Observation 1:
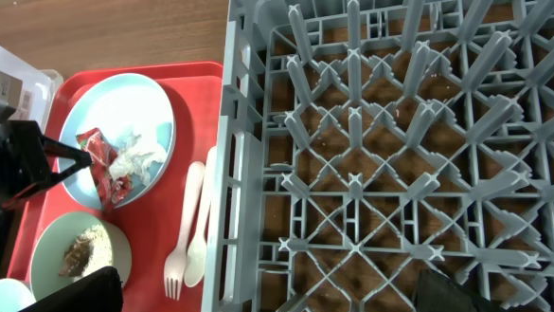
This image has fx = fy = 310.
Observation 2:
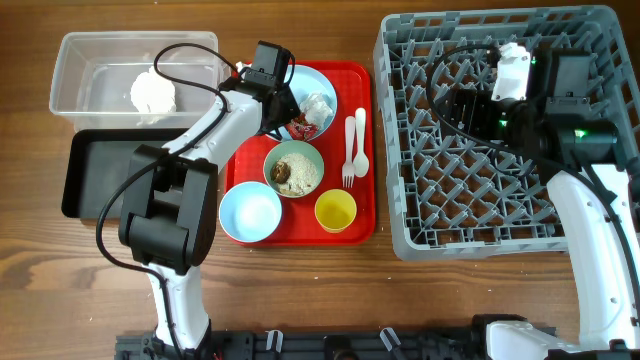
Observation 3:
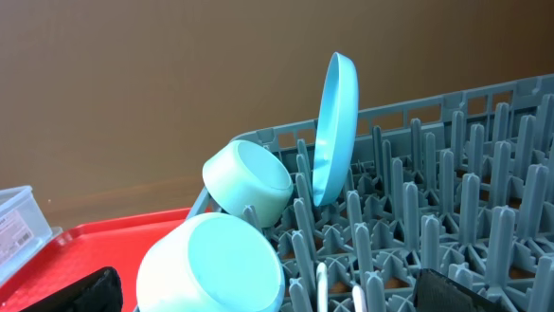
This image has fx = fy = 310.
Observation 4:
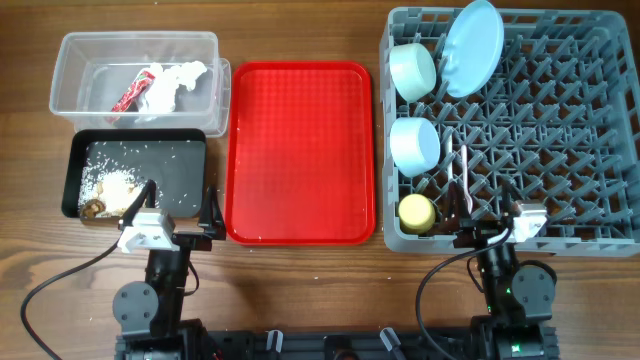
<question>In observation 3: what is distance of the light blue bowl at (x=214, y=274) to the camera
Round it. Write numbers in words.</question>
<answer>Twenty-one centimetres</answer>
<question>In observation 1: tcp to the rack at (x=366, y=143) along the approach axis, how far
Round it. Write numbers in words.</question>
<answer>Twenty-three centimetres</answer>
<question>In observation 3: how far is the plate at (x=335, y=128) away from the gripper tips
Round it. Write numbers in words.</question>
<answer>Twenty-two centimetres</answer>
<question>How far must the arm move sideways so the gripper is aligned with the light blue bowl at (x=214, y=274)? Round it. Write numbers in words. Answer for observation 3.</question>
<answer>Left by four centimetres</answer>
